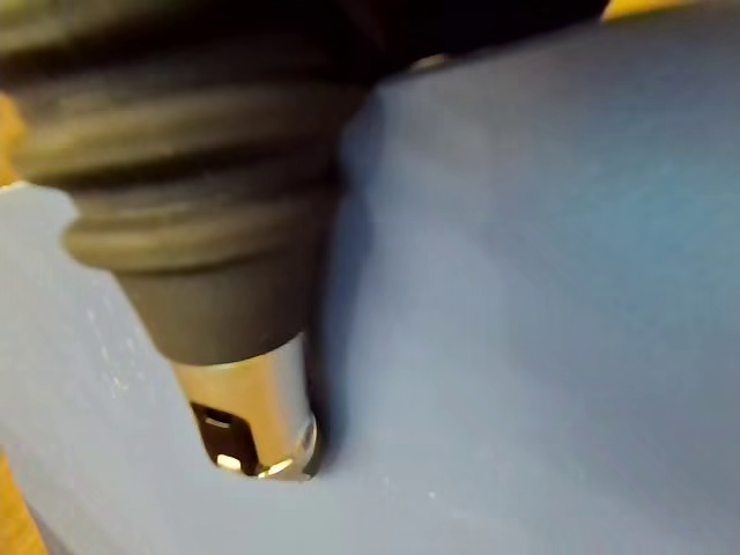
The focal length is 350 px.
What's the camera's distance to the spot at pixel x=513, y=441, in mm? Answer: Around 114 mm
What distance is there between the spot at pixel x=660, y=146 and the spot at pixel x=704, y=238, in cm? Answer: Around 2.3 cm
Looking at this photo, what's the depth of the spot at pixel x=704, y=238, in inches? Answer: Around 3.1 in
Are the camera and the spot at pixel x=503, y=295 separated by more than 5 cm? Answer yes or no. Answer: Yes
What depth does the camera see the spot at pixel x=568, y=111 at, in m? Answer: Around 0.081 m
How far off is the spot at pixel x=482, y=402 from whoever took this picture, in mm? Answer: Around 114 mm
